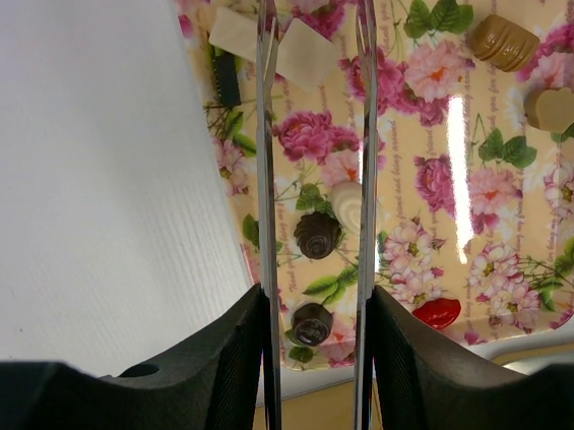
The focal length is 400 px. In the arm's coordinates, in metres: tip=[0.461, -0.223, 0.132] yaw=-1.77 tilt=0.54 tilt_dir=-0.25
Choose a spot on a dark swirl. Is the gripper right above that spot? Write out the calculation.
Dark swirl: pixel (317, 234)
Spot straight below the gripper: (313, 221)
Gap right in the picture ≈ 0.002 m
Gap up in the picture ≈ -0.007 m
Picture right, in the arm's axes = (cos(yaw), sin(yaw)) = (cos(-1.77), sin(-1.77)) = (-0.198, -0.980)
Picture up, in the arm's axes = (-sin(yaw), cos(yaw)) = (0.980, -0.198)
Move = gap right × picture right + gap up × picture up = 0.002 × (-0.198, -0.980) + (-0.007) × (0.980, -0.198) = (-0.007, -0.001) m
Target = tip + move = (0.461, -0.223) + (-0.007, -0.001) = (0.454, -0.224) m
Distance to move = √((-0.007)² + (-0.001)²) = 0.007 m
Lined up (within 0.02 m)? 0.007 < 0.02, so yes
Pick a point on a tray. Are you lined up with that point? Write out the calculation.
Tray: pixel (477, 203)
Spot straight below the gripper: (313, 221)
Gap right in the picture ≈ 0.104 m
Gap up in the picture ≈ 0.008 m
Picture right, in the arm's axes = (cos(yaw), sin(yaw)) = (cos(-1.77), sin(-1.77)) = (-0.198, -0.980)
Picture up, in the arm's axes = (-sin(yaw), cos(yaw)) = (0.980, -0.198)
Move = gap right × picture right + gap up × picture up = 0.104 × (-0.198, -0.980) + 0.008 × (0.980, -0.198) = (-0.013, -0.104) m
Target = tip + move = (0.461, -0.223) + (-0.013, -0.104) = (0.448, -0.327) m
Distance to move = √((-0.013)² + (-0.104)²) = 0.105 m
Lined up (within 0.02 m)? 0.105 ≥ 0.02, so no
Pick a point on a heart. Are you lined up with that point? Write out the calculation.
Heart: pixel (557, 107)
Spot straight below the gripper: (313, 221)
Gap right in the picture ≈ 0.134 m
Gap up in the picture ≈ 0.066 m
Picture right, in the arm's axes = (cos(yaw), sin(yaw)) = (cos(-1.77), sin(-1.77)) = (-0.198, -0.980)
Picture up, in the arm's axes = (-sin(yaw), cos(yaw)) = (0.980, -0.198)
Move = gap right × picture right + gap up × picture up = 0.134 × (-0.198, -0.980) + 0.066 × (0.980, -0.198) = (0.038, -0.144) m
Target = tip + move = (0.461, -0.223) + (0.038, -0.144) = (0.499, -0.367) m
Distance to move = √(0.038² + (-0.144)²) = 0.149 m
Lined up (within 0.02 m)? 0.149 ≥ 0.02, so no
